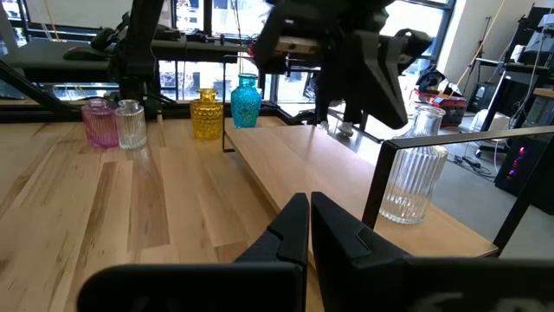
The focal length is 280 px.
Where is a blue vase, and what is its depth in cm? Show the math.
Location: (245, 95)
Endpoints: (231, 100), (260, 100)
Size in pixels = 260 - 231 = 29 px
Actual size ≈ 6.7 cm
Depth = focal length · actual size / size in pixels = 280 · 6.7 / 29 = 64.7 cm
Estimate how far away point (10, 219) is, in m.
0.32
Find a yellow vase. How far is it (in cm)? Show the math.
Location: (206, 109)
Endpoints: (206, 88), (206, 139)
Size in pixels = 139 - 88 = 51 px
Actual size ≈ 11.2 cm
Depth = focal length · actual size / size in pixels = 280 · 11.2 / 51 = 61.5 cm
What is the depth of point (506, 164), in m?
2.45
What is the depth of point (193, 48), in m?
1.05
